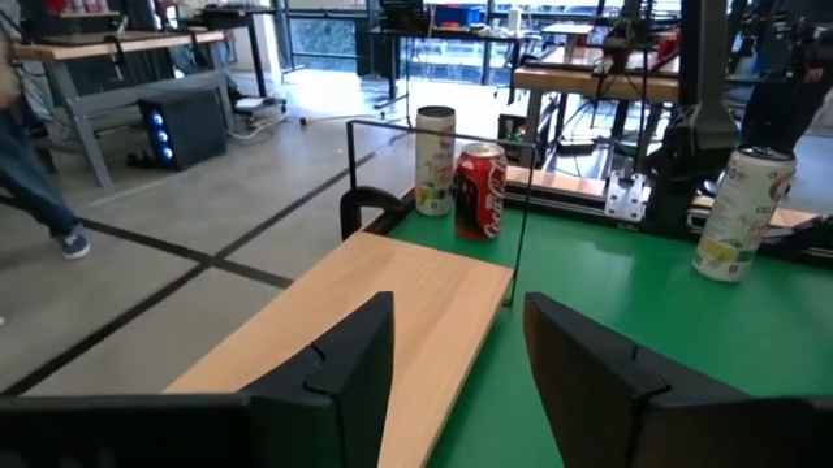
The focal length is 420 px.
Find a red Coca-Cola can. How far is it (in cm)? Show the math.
Pixel: (482, 163)
Edge pixels: (477, 240), (483, 144)
Apparent span = sqrt((483 - 477)^2 + (240 - 144)^2) = 96 px
Physical span: about 13.3 cm
Depth = focal length * physical span / apparent span = 420 * 13.3 / 96 = 58.2 cm
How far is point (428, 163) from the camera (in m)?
0.630
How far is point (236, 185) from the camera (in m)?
2.737
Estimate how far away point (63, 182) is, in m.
2.791
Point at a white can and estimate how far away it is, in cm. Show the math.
Pixel: (759, 174)
Edge pixels: (716, 280), (768, 148)
Apparent span = sqrt((768 - 716)^2 + (280 - 148)^2) = 142 px
Physical span: about 16.2 cm
Depth = focal length * physical span / apparent span = 420 * 16.2 / 142 = 47.9 cm
